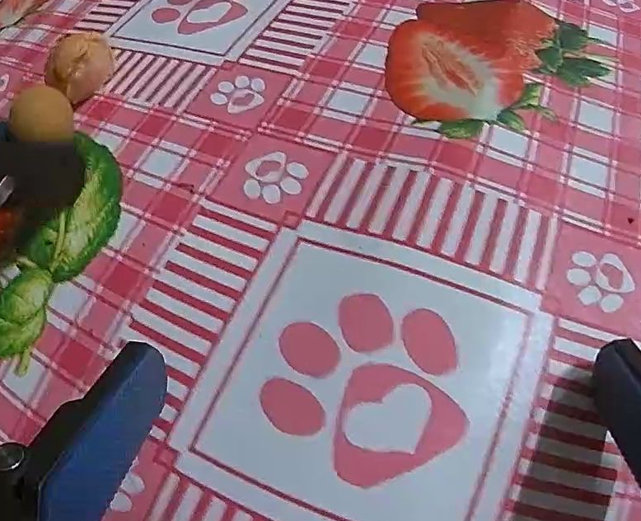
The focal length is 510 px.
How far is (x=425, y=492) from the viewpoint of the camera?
101 millimetres

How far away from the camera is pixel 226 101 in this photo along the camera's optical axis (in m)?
0.165

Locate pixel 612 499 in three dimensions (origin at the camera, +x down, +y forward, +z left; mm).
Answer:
(57, 92, -64)

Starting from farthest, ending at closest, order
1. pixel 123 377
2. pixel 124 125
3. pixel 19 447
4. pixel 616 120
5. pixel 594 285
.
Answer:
pixel 124 125, pixel 616 120, pixel 594 285, pixel 123 377, pixel 19 447

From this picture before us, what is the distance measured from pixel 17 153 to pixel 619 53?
0.210 m

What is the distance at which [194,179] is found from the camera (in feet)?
0.490

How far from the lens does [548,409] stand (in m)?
0.106

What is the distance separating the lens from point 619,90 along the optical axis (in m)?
0.152

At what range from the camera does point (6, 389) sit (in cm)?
12.1

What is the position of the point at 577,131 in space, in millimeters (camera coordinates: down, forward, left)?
(-40, 144, -82)

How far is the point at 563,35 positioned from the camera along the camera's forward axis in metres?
0.168

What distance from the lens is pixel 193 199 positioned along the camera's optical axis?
0.477 feet

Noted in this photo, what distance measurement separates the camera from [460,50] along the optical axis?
167 mm

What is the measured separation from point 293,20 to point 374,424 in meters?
0.154

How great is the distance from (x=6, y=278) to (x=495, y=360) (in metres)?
0.144

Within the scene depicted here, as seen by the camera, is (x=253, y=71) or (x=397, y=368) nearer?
(x=397, y=368)

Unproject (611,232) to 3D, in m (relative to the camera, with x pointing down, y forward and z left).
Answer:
(-0.006, 0.125, -0.081)

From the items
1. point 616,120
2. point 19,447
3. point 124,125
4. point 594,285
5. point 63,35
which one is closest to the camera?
point 19,447

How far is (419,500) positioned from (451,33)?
15.8 cm

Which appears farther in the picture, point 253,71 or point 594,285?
point 253,71
